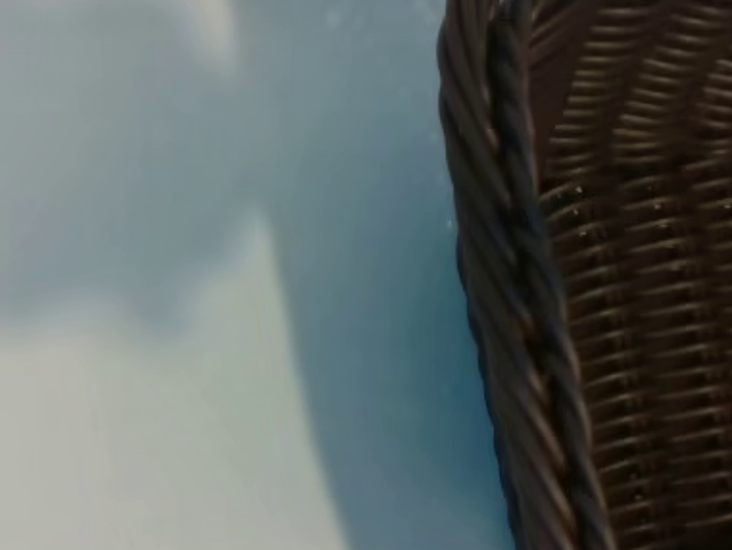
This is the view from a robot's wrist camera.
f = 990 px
basket (x, y): <504, 308>
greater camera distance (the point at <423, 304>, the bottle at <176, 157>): not in this picture
estimated 3D distance, the point at <314, 374> to the point at <268, 174>: 4.5 cm
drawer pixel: not in view
